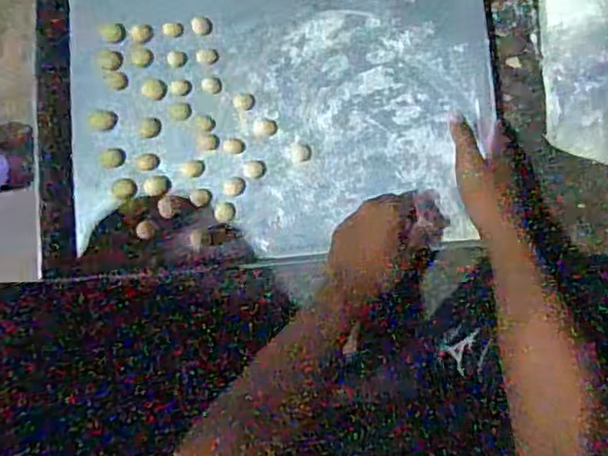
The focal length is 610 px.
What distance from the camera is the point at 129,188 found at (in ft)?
2.39

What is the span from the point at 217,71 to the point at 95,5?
0.520 feet

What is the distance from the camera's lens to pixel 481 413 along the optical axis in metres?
0.44

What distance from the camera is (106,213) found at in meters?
0.72

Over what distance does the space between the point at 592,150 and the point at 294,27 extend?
15.36 inches

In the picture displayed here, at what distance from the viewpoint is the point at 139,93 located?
2.420 feet

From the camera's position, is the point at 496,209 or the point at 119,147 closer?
the point at 496,209

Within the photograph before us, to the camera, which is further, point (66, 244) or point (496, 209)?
point (66, 244)

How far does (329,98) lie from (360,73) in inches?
1.98

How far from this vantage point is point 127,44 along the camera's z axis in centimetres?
73.7

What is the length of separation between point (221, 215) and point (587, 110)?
444mm

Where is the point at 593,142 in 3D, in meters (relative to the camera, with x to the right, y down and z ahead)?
(0.345, -0.101, 0.680)

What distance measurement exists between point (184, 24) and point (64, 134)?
0.19 meters

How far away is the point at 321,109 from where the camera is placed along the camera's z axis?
0.74m

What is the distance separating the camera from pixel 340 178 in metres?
0.74

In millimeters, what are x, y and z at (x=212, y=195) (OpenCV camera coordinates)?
(-103, -42, 730)

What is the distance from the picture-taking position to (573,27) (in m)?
0.67

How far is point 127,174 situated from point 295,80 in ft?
0.73

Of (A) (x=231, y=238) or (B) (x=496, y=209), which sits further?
(A) (x=231, y=238)

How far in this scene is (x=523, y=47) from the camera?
0.74 m

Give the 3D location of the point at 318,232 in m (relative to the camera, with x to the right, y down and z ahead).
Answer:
(0.020, 0.003, 0.733)
